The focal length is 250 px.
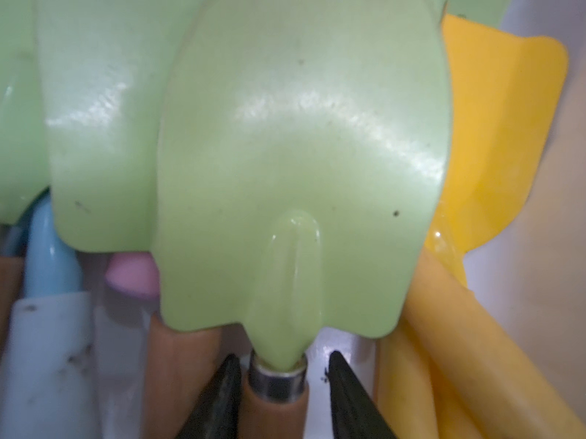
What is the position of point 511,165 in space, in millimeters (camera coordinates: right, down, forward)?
(92, -21, 108)

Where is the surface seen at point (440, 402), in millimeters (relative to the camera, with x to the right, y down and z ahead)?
(54, 63, 91)

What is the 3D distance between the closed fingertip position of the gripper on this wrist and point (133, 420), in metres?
0.07

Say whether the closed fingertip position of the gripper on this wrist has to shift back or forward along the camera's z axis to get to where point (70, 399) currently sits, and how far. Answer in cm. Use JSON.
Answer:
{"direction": "back", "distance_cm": 2.9}

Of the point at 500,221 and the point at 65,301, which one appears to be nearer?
the point at 65,301

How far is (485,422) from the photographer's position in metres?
0.07

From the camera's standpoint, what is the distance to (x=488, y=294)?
119mm

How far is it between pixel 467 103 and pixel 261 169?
0.09m

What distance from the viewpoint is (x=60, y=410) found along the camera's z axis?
0.06m

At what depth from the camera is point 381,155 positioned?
6.3cm

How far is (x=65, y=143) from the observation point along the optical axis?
0.202ft

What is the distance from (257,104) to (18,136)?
0.07 metres

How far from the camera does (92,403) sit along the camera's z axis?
7.0 cm

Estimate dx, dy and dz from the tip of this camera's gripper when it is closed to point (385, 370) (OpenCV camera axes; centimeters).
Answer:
(4.0, 0.4, 0.4)

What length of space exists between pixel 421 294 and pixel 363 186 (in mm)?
39

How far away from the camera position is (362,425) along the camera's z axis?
6.1 cm

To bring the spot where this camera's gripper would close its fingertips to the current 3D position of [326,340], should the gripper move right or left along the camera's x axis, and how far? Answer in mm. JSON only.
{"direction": "right", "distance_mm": 18}

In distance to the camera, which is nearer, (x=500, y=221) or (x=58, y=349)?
(x=58, y=349)

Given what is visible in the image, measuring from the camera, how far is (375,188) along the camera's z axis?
64 mm

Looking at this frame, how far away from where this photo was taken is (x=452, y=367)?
75 millimetres

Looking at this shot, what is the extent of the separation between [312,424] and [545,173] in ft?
0.47

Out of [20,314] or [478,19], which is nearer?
[20,314]

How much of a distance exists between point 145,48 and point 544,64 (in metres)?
0.14

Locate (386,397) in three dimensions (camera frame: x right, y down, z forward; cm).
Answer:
(3.6, 6.5, 9.6)

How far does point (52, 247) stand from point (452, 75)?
0.487 ft
